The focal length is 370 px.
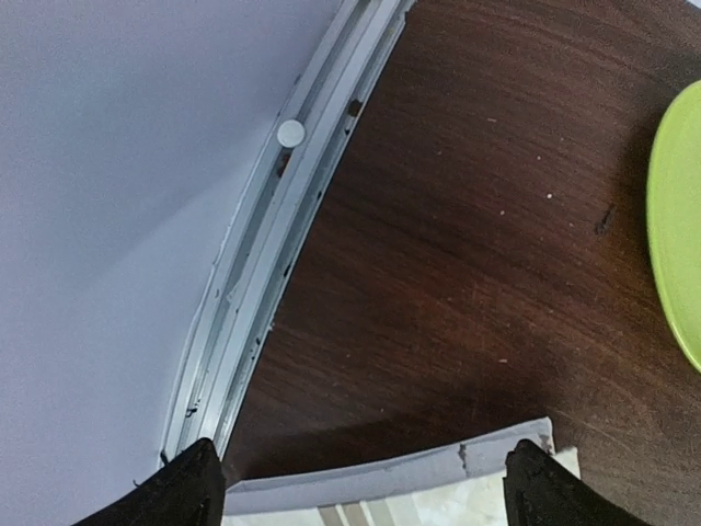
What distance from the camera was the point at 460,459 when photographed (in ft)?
0.408

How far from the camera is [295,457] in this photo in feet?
0.532

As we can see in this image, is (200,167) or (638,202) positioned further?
(200,167)

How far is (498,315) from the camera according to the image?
143mm

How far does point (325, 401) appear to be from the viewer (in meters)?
0.159

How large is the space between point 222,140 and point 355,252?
8.6 cm

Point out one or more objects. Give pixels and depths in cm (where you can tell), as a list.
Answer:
- book (415, 482): 12.3 cm
- metal frame rail (274, 219)

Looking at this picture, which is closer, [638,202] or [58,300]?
[58,300]

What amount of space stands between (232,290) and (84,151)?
0.126 meters

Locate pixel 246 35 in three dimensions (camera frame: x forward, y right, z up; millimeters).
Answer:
(140, -52, 110)

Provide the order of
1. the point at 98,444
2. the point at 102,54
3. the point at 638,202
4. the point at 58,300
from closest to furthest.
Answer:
the point at 102,54, the point at 58,300, the point at 638,202, the point at 98,444

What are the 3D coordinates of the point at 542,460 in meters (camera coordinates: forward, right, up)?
(0.076, 0.045, -0.046)

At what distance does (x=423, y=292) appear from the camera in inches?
5.89

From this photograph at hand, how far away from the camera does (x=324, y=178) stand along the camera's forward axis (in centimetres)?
16.0

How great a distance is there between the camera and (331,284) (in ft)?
0.517

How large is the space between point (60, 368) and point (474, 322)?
177mm

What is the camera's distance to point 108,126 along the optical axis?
101 millimetres
